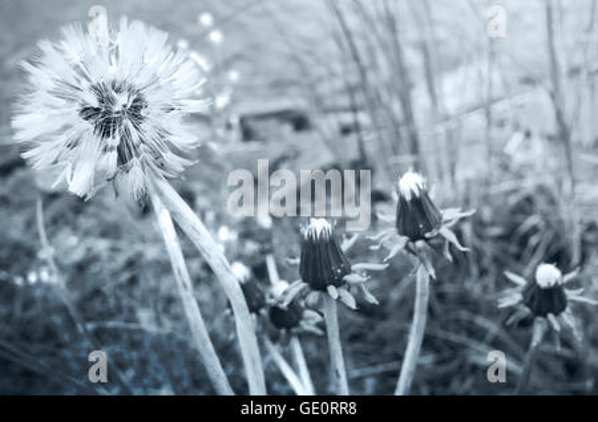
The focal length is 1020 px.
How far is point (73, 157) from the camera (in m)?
0.231
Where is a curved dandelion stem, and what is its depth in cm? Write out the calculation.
Location: (222, 276)
Endpoints: (164, 181), (265, 393)
Size in the image = √((265 - 164)² + (393 - 181)²) = 235 px
Physical size ≈ 5.3 cm
Depth = focal length × physical size / size in the image = 1020 × 5.3 / 235 = 23.0 cm
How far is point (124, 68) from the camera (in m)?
0.230
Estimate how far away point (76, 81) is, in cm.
23.2
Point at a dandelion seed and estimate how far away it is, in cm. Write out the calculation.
Location: (109, 109)
Endpoints: (13, 128), (198, 90)
Size in the image = √((198 - 13)² + (128 - 90)²) = 189 px
Physical size ≈ 4.3 cm
Depth = focal length × physical size / size in the image = 1020 × 4.3 / 189 = 23.2 cm
